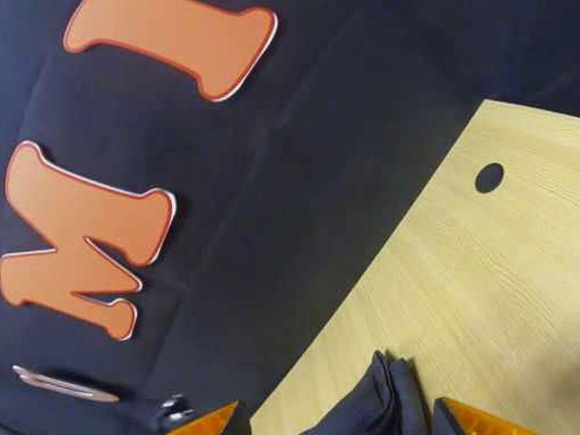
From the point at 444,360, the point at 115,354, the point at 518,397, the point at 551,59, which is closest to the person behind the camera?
the point at 518,397

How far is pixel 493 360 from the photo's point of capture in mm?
300

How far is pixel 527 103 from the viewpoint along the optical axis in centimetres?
51.9

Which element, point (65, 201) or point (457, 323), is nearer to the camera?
point (457, 323)

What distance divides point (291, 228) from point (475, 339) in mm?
342

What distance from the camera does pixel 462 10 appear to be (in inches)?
17.05

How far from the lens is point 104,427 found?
80.6cm

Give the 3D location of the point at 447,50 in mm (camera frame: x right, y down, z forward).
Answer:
(233, -305, 472)

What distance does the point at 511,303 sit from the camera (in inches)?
12.52

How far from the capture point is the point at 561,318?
0.826ft

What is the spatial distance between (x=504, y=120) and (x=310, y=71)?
0.974ft

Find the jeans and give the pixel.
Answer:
[362,425]

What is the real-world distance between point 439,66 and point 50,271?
2.465 feet

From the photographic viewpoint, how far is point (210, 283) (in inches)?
23.77

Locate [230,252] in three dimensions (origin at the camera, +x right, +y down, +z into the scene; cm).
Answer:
(-9.9, 6.3, 58.4)

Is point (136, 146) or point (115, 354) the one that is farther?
point (115, 354)

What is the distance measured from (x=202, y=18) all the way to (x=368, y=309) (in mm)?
569

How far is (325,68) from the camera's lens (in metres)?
0.465
